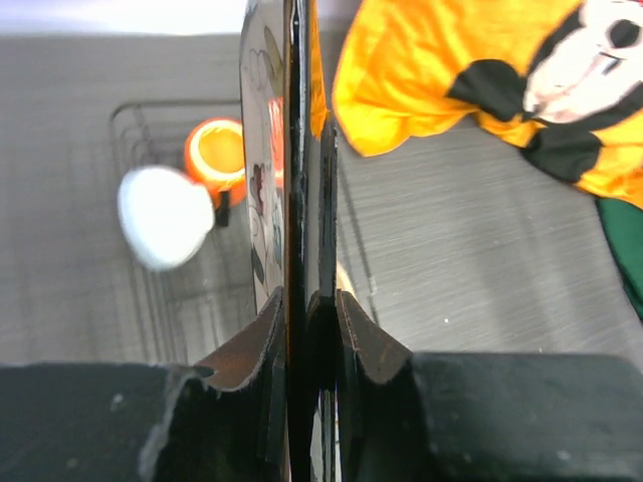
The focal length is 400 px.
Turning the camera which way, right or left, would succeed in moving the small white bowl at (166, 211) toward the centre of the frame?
Left
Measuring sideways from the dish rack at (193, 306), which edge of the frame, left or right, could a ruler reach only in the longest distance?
Right
